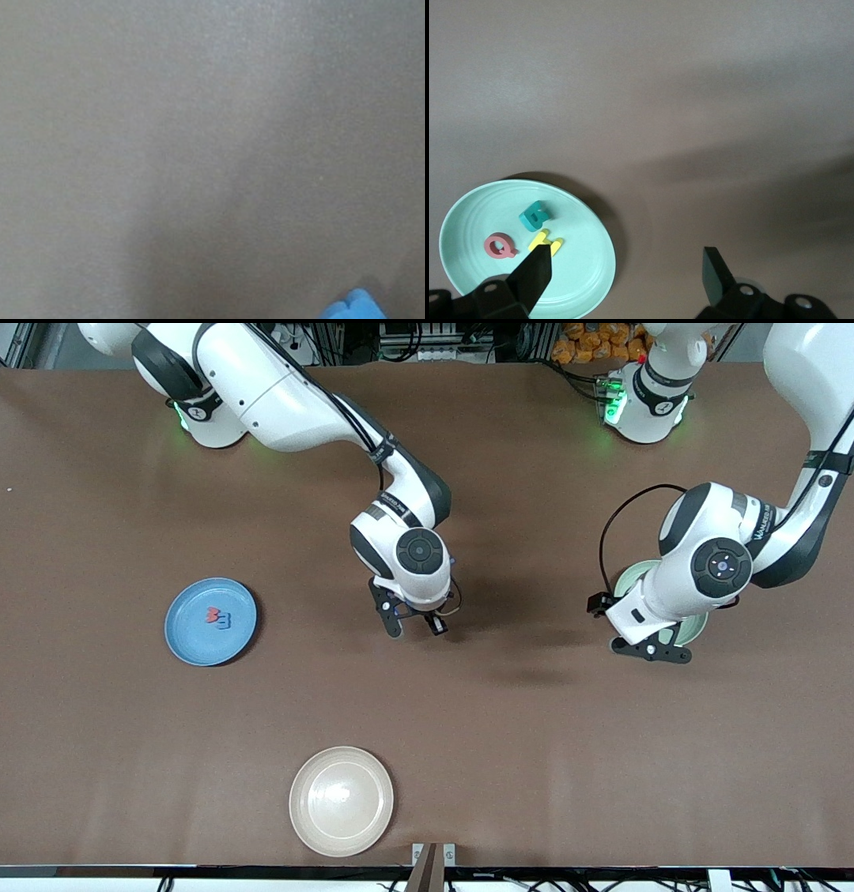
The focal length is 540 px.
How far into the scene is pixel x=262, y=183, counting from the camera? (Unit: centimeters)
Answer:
Estimated at 16.4 cm.
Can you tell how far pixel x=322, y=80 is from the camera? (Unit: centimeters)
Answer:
I'd say 16.1 cm.
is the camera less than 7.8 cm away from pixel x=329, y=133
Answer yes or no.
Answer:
no
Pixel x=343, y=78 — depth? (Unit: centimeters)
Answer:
Maybe 16.1 cm.
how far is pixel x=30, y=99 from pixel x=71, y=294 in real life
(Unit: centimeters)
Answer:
5.9 cm
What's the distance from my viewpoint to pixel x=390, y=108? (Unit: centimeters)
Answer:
About 15.9 cm.
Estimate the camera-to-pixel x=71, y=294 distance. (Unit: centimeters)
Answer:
Maybe 17.2 cm.
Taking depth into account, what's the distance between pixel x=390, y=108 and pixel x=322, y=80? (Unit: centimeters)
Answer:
Around 2.2 cm.
